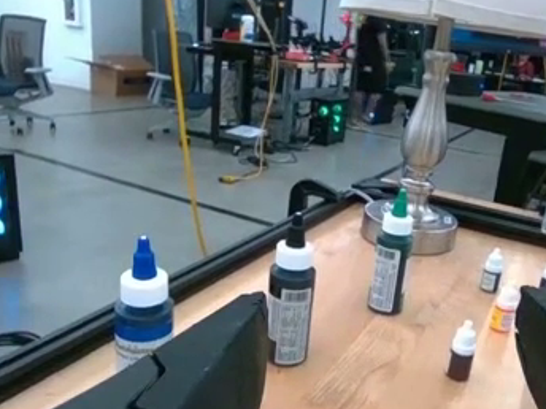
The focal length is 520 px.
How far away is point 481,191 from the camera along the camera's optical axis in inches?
126.44

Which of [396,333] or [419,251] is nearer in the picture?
[396,333]

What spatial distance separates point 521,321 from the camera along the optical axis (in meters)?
0.096

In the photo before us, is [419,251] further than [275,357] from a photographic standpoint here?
Yes

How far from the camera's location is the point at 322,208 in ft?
2.389

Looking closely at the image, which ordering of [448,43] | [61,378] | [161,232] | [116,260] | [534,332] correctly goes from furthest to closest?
[161,232] > [116,260] > [448,43] > [61,378] > [534,332]

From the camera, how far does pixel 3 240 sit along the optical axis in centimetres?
246.6

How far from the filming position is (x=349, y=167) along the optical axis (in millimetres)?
4374

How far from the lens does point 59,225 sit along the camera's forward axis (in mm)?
2873

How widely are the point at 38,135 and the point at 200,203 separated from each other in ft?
7.080

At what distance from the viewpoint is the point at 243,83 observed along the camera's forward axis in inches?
184.68

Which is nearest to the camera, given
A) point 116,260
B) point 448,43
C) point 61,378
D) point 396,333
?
point 61,378

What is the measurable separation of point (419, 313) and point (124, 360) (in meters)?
0.282

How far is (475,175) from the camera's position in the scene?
358.6 cm

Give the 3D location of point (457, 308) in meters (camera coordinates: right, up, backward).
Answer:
(0.187, -0.105, -0.498)

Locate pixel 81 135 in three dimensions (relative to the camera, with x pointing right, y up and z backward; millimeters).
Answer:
(-1670, 610, -4822)

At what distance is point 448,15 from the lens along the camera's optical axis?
1.569ft

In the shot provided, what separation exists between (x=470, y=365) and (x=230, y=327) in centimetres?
35.4

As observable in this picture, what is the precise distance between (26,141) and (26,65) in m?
0.641

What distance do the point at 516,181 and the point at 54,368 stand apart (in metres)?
0.973

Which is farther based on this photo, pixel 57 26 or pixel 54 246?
pixel 57 26

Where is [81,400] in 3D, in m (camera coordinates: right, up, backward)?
(-0.023, -0.024, -0.066)

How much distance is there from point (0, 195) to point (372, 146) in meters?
3.501
